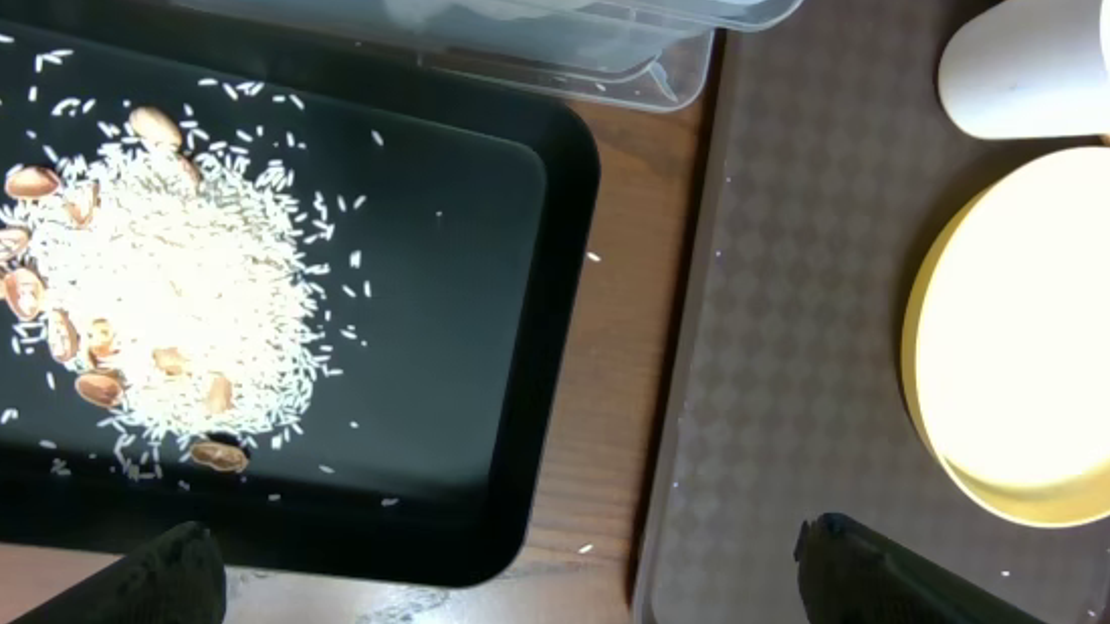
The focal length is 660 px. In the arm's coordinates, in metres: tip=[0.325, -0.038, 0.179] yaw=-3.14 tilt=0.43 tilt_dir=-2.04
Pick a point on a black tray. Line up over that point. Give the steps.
Black tray: at (442, 364)
Going straight down, the gripper lands at: (413, 368)
Error right in the picture ~ 0.013 m
Error up in the picture ~ 0.002 m
Picture right, in the arm's axes = (cos(yaw), sin(yaw)) = (cos(-3.14), sin(-3.14)) = (-1.000, -0.002)
Picture up, in the arm's axes = (-sin(yaw), cos(yaw)) = (0.002, -1.000)
Move = error right * picture right + error up * picture up = 0.013 * (-1.000, -0.002) + 0.002 * (0.002, -1.000) = (-0.013, -0.002) m
New position = tip + move = (0.325, -0.038) + (-0.013, -0.002) = (0.312, -0.040) m
Distance to move = sqrt((-0.013)**2 + (-0.002)**2) = 0.013 m
Already lined up (within 0.02 m)? 0.013 < 0.02, so yes
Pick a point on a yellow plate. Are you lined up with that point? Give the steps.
Yellow plate: at (1046, 342)
Going straight down, the gripper lands at: (413, 368)
Error right in the picture ~ 0.319 m
Error up in the picture ~ 0.010 m
Picture right, in the arm's axes = (cos(yaw), sin(yaw)) = (cos(-3.14), sin(-3.14)) = (-1.000, -0.002)
Picture up, in the arm's axes = (-sin(yaw), cos(yaw)) = (0.002, -1.000)
Move = error right * picture right + error up * picture up = 0.319 * (-1.000, -0.002) + 0.010 * (0.002, -1.000) = (-0.319, -0.011) m
New position = tip + move = (0.325, -0.038) + (-0.319, -0.011) = (0.006, -0.049) m
Distance to move = sqrt((-0.319)**2 + (-0.011)**2) = 0.319 m
Lined up (within 0.02 m)? 0.319 >= 0.02, so no
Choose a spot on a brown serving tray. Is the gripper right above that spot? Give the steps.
Brown serving tray: at (763, 364)
Going straight down, the gripper lands at: (413, 368)
Error right in the picture ~ 0.163 m
Error up in the picture ~ 0.001 m
Picture right, in the arm's axes = (cos(yaw), sin(yaw)) = (cos(-3.14), sin(-3.14)) = (-1.000, -0.002)
Picture up, in the arm's axes = (-sin(yaw), cos(yaw)) = (0.002, -1.000)
Move = error right * picture right + error up * picture up = 0.163 * (-1.000, -0.002) + 0.001 * (0.002, -1.000) = (-0.163, -0.001) m
New position = tip + move = (0.325, -0.038) + (-0.163, -0.001) = (0.162, -0.039) m
Distance to move = sqrt((-0.163)**2 + (-0.001)**2) = 0.163 m
Lined up (within 0.02 m)? 0.163 >= 0.02, so no
